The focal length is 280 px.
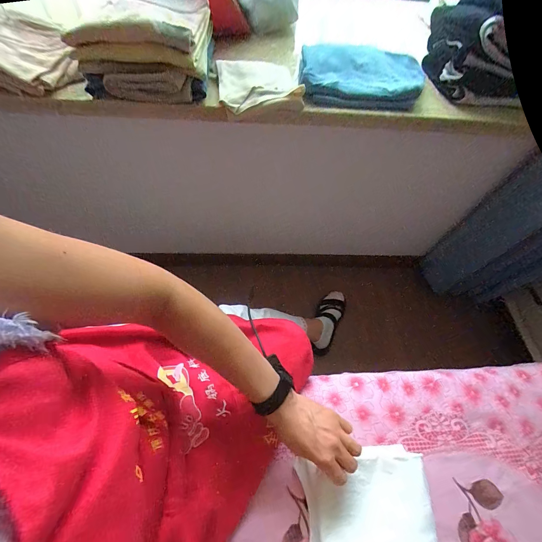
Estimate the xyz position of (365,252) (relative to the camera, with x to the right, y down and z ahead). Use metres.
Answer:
(0.378, -0.074, 1.133)

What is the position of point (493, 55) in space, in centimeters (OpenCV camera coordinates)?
(47.2, -45.7, 59.9)

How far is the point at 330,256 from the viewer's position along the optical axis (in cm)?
113.0

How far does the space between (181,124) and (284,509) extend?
73.6 cm

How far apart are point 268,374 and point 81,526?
23.6 centimetres

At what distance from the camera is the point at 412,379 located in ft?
1.790

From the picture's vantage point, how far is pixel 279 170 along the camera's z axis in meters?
0.810

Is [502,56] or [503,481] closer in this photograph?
[503,481]

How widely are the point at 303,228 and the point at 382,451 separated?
2.365ft

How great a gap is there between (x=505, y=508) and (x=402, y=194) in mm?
771

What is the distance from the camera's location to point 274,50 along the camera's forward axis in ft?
2.463

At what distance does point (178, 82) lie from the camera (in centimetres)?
57.2

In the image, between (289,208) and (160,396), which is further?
(289,208)

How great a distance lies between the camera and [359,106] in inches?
24.00

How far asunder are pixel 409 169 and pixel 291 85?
40.7 cm

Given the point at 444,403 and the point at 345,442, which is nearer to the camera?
the point at 345,442

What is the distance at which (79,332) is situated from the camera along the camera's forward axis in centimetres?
42.8

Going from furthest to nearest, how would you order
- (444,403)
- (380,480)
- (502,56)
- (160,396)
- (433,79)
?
(433,79)
(502,56)
(444,403)
(380,480)
(160,396)

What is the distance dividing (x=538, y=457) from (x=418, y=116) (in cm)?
69.3

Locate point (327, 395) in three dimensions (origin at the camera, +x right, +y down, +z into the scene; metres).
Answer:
(0.104, 0.231, 0.524)

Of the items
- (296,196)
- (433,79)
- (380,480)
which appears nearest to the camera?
(380,480)

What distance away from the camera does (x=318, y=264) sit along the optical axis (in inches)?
44.70

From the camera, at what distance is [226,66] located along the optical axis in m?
0.590
